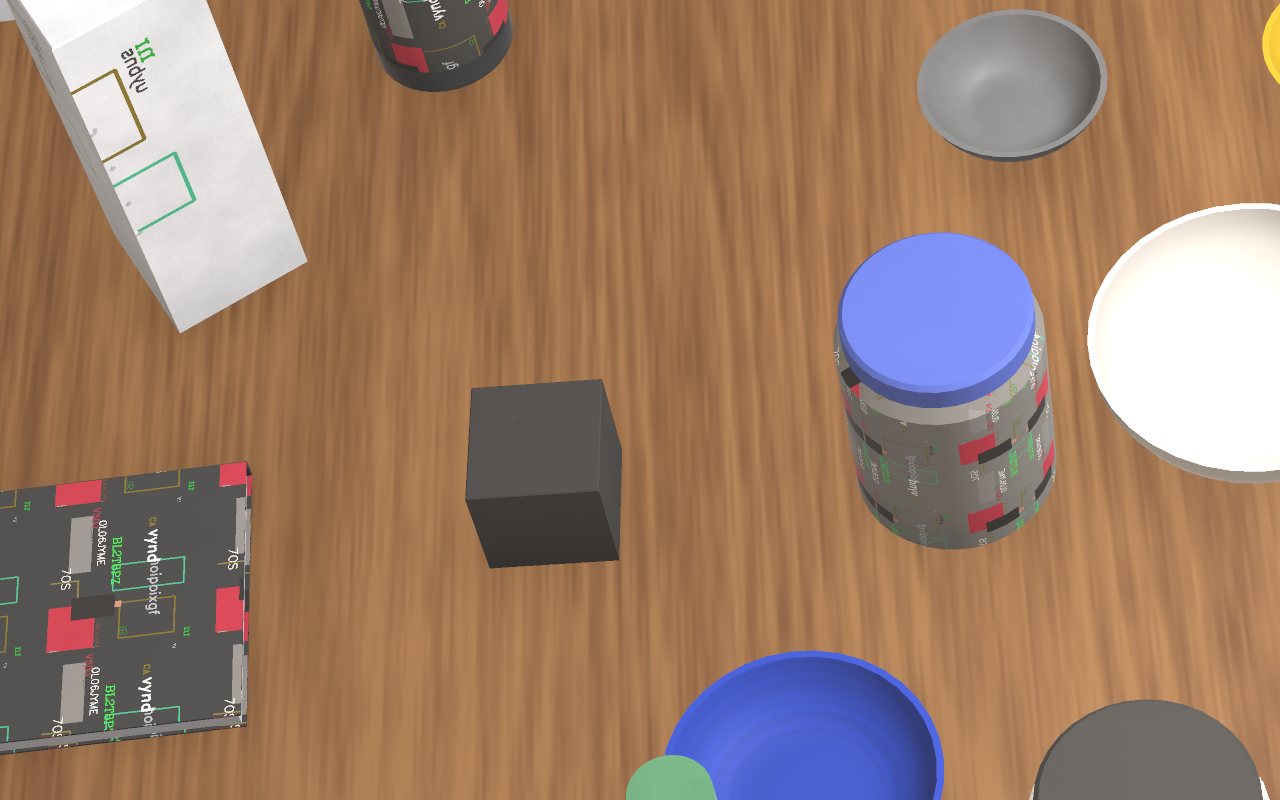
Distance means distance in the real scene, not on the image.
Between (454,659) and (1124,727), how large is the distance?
34.7cm

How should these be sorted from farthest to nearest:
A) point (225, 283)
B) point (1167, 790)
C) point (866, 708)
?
point (225, 283) → point (866, 708) → point (1167, 790)

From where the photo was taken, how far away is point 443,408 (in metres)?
1.540

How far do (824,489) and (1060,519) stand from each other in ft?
0.340

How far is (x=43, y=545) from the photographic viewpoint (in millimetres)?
1517

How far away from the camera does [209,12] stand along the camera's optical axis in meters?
1.450

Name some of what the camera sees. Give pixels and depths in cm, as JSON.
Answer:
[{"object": "block", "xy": [544, 474], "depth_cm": 144.2}]

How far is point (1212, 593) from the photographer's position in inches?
56.21

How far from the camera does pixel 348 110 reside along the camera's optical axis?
164.7cm

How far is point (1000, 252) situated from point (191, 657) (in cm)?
39.0

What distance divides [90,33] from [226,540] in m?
0.235

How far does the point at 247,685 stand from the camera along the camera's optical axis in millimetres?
1473

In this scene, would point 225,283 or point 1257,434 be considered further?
point 225,283

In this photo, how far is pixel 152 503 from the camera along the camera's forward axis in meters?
1.521

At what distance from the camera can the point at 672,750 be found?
1396mm

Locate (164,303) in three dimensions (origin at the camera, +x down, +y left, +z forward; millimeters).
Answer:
(-45, 220, 1576)

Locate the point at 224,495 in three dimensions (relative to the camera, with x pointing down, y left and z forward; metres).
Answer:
(0.043, 0.185, 1.518)

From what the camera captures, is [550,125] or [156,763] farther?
[550,125]
